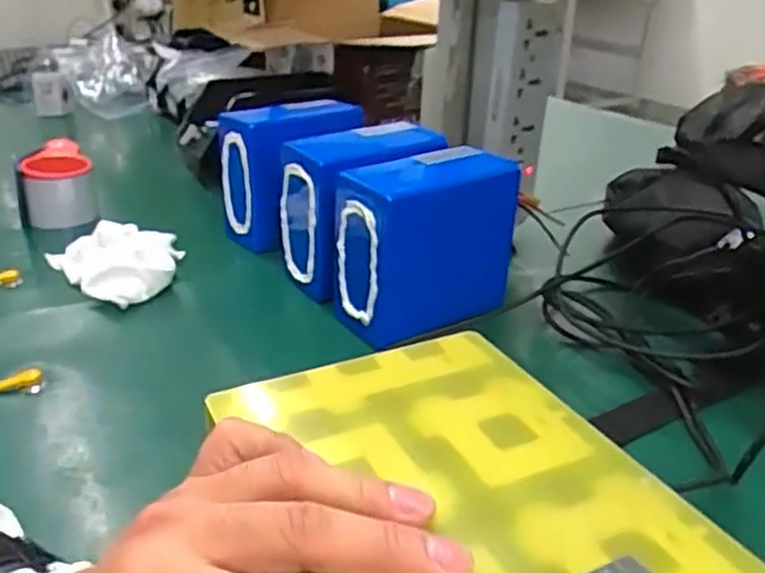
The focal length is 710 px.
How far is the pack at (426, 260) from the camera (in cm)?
64.1
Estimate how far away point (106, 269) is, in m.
0.73
